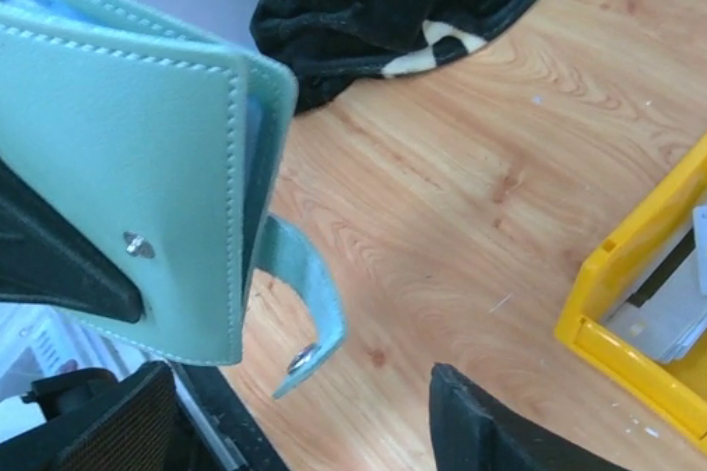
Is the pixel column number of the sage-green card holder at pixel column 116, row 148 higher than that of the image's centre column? no
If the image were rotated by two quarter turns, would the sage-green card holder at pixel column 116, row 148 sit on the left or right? right
